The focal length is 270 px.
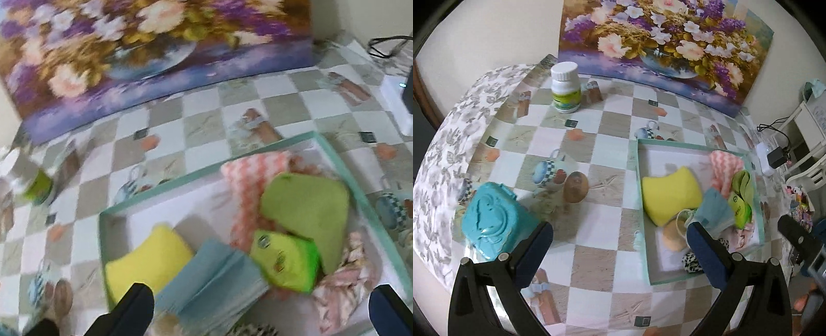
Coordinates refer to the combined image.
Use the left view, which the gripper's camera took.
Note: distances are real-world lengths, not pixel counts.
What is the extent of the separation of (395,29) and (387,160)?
0.387m

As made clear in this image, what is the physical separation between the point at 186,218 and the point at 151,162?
0.380 feet

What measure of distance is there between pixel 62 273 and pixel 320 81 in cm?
50.6

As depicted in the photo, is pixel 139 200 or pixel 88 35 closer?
pixel 139 200

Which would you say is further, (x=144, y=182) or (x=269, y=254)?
(x=144, y=182)

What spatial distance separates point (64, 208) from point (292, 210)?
0.353m

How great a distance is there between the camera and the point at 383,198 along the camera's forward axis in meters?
0.280

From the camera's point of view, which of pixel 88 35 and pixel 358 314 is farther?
pixel 88 35

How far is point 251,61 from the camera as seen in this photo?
18.16 inches

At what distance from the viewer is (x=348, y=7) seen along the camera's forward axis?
0.453 metres

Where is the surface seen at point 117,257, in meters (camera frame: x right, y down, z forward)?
(-0.117, 0.107, 0.322)

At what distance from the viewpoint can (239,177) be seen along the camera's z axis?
0.280m

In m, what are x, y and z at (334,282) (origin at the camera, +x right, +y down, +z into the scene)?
(0.118, 0.106, 0.218)

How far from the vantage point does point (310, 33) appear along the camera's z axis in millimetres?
424

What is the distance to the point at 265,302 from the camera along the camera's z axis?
9.66 inches

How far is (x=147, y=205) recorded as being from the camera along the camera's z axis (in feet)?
1.151

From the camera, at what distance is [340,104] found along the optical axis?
0.382 m

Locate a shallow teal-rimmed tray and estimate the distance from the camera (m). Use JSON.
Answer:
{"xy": [365, 200], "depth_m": 0.255}
